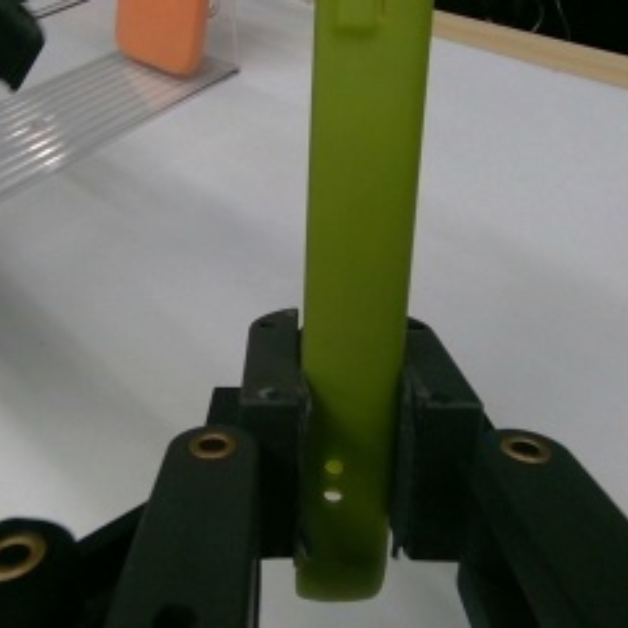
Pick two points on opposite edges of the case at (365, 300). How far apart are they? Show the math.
Real size ~ 1.4 cm
Opposite edges: (303, 297), (405, 302)
Size in pixels = sqrt((405 - 303)**2 + (302 - 297)**2) = 102 px
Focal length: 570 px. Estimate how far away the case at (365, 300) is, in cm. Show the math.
Distance from the camera = focal length * real size / size in pixels = 570 * 1.4 / 102 = 7.8 cm
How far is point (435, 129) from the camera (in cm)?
30.7
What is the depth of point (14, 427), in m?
0.193
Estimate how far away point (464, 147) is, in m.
0.294
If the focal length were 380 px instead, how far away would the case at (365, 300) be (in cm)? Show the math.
Distance from the camera = focal length * real size / size in pixels = 380 * 1.4 / 102 = 5.2 cm
